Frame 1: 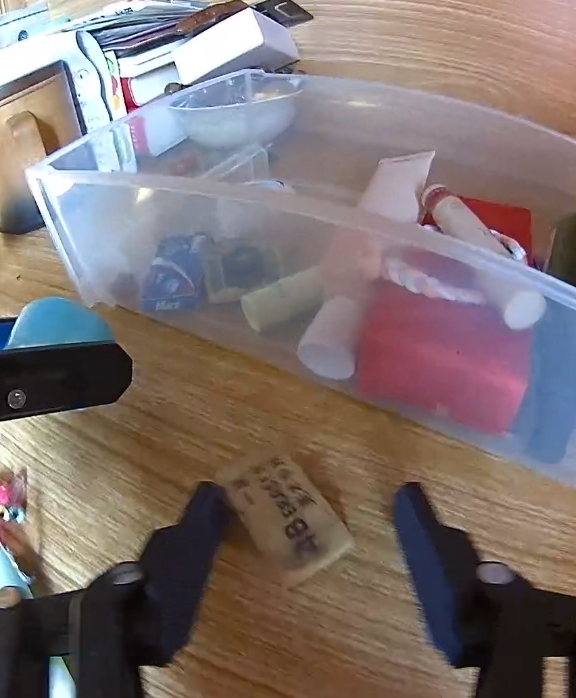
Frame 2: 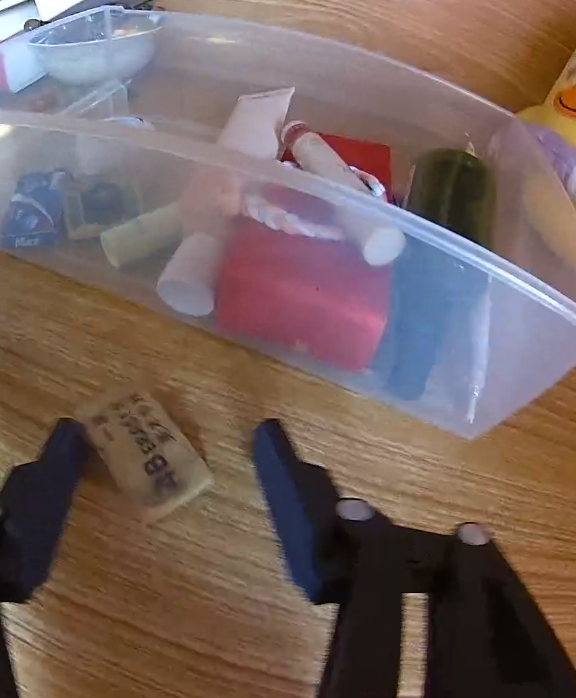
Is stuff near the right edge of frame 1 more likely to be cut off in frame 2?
no

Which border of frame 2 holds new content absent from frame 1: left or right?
right

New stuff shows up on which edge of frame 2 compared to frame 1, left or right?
right

